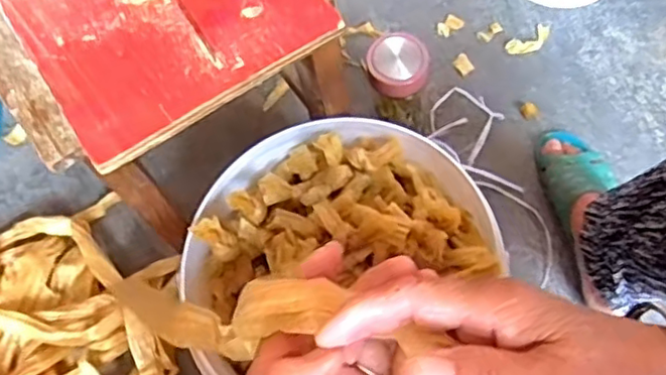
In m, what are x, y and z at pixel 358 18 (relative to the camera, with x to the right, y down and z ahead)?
(0.040, -0.250, 0.931)

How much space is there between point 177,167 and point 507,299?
66.8cm

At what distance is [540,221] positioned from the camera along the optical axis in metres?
0.79

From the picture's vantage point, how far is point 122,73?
1.293 ft

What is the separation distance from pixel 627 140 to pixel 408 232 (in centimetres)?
45.4

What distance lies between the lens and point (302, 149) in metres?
0.60

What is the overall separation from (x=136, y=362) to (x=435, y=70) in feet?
1.70

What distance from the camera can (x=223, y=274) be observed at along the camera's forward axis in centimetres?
59.0

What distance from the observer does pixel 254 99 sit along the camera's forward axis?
35.45 inches

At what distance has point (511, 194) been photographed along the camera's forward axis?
31.60 inches

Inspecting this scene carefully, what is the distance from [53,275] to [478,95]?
1.859 feet

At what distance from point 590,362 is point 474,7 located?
29.68 inches

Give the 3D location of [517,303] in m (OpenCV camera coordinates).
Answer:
(0.075, 0.046, 0.261)

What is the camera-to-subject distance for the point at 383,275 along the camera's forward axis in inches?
11.75

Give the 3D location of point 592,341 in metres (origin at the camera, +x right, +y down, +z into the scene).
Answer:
(0.103, 0.060, 0.251)

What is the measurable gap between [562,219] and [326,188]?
1.135 ft

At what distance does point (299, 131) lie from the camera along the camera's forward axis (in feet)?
1.96

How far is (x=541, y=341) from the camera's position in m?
0.26
